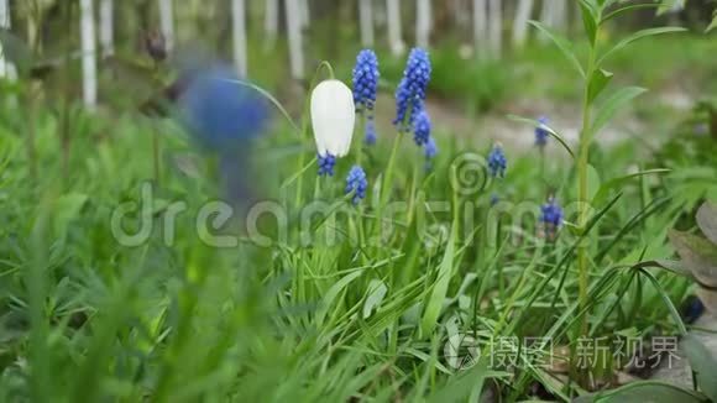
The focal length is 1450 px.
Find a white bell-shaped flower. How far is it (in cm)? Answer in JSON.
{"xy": [333, 118], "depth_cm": 73.1}
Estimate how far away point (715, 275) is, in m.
0.679
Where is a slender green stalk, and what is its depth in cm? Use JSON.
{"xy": [582, 193], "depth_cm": 74.9}
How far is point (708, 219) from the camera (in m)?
0.696
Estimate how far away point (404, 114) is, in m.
0.840
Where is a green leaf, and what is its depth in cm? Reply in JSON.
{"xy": [439, 287], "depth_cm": 72.6}
